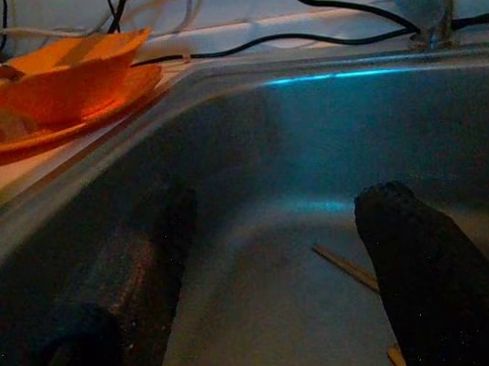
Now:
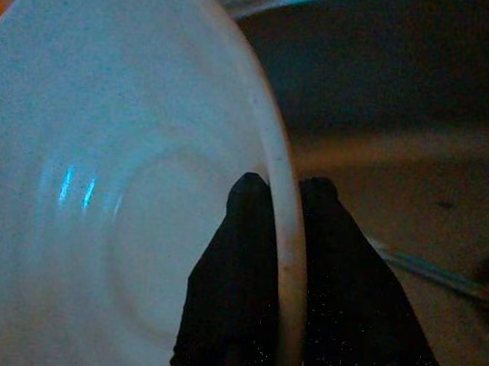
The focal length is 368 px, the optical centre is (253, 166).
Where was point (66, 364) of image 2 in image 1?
hidden
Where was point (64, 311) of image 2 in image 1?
hidden
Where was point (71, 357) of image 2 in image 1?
hidden
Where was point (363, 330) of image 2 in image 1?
on the gripper
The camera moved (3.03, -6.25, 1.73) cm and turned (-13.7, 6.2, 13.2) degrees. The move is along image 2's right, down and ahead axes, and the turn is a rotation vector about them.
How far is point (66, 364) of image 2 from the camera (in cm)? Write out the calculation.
Match in image 1: hidden, so can't triangulate
Depth ~ 14.7 cm
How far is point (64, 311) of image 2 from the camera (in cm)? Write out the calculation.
Match in image 1: hidden, so can't triangulate
Depth ~ 15.4 cm
